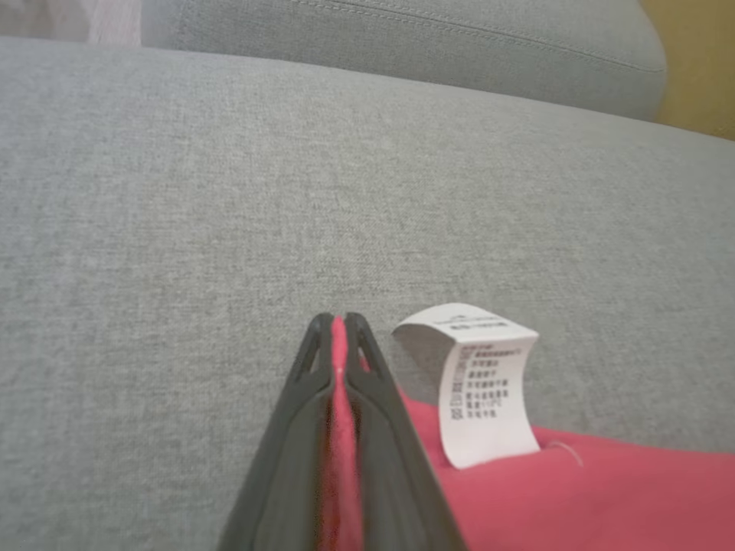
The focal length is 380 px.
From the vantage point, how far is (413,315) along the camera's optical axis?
118mm

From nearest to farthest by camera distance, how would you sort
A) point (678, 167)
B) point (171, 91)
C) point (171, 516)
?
point (171, 516) → point (171, 91) → point (678, 167)

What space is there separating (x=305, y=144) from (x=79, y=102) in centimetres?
8.6

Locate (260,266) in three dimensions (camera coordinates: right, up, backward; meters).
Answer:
(-0.033, 0.003, -0.114)

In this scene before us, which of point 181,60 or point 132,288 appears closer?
point 132,288

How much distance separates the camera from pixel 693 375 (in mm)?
140

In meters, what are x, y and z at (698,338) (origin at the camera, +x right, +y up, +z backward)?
(0.130, -0.025, -0.151)

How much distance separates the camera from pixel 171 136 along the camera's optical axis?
0.133 meters

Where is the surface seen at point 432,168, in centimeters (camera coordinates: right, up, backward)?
(2.7, 4.5, -16.2)

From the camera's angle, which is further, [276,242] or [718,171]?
[718,171]

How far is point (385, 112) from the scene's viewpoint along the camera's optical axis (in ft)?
0.587

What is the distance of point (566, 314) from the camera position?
5.42 inches

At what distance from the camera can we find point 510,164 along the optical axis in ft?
0.590

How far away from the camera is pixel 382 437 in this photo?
0.068 metres

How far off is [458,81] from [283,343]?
334mm

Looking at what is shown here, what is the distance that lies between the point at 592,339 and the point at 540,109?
0.541ft

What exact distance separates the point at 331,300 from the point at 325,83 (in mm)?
122

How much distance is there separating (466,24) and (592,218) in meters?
0.247

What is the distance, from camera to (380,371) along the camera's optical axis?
0.271ft

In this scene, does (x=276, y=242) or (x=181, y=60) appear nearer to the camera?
(x=276, y=242)

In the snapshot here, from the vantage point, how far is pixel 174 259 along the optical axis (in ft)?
0.351

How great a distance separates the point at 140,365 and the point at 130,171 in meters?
0.069

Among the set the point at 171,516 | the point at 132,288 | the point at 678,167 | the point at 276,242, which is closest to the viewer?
the point at 171,516
